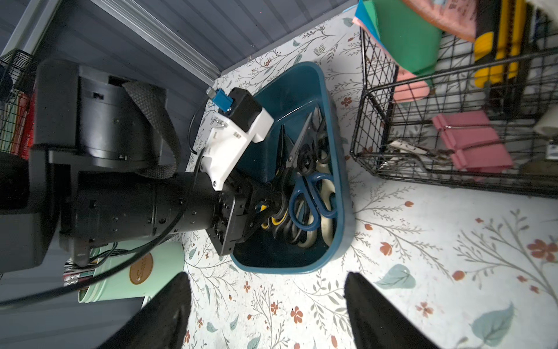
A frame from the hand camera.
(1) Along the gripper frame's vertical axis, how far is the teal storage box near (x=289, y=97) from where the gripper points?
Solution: 5cm up
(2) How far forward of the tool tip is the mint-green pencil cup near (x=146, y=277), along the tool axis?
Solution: 19cm
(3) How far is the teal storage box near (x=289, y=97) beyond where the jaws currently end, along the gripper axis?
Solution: 26cm
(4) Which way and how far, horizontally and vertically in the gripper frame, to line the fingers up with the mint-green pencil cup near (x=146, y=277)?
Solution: 24cm to the left, then 25cm down
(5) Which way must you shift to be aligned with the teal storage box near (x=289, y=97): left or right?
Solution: Right
